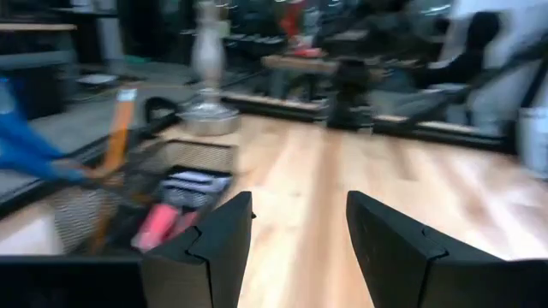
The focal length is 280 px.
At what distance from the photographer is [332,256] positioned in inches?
11.60

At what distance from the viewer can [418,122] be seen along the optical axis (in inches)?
25.08

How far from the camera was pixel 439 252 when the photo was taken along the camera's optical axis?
60 millimetres

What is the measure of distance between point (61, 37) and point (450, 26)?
3876 mm

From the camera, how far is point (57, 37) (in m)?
2.998

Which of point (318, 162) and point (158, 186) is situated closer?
point (158, 186)

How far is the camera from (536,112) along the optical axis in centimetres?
54.9

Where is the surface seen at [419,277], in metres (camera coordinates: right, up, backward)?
(0.032, -0.027, -0.062)

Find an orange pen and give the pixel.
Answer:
(116,128)

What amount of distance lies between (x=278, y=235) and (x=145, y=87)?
162.57 inches

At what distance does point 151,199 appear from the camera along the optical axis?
11.50 inches

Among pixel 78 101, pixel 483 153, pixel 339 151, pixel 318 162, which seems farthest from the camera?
pixel 78 101

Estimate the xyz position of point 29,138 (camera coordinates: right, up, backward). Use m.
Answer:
(-0.174, 0.013, -0.194)

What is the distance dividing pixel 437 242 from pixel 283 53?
2.106 m

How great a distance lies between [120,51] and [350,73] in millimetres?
4186

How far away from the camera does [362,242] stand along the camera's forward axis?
0.297 feet

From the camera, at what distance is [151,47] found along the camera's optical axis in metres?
4.114

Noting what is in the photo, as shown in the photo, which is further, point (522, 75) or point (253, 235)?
point (522, 75)
